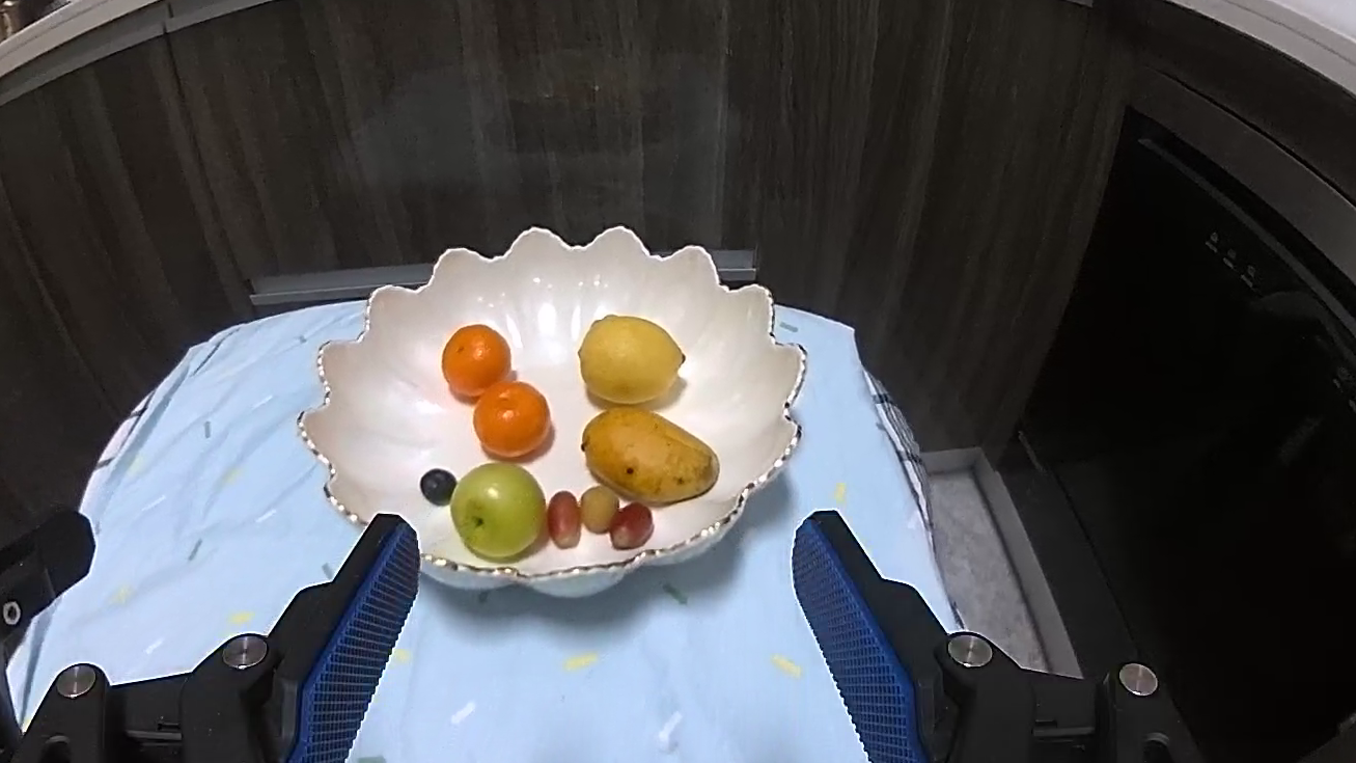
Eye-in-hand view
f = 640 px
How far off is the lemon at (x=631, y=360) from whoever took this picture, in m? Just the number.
0.379
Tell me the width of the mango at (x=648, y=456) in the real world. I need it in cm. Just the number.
4.8
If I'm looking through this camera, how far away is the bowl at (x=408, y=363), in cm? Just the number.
41.8
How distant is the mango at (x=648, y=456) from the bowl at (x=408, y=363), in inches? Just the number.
7.2
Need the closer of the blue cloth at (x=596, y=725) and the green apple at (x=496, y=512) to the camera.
blue cloth
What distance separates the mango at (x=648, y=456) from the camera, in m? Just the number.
0.334
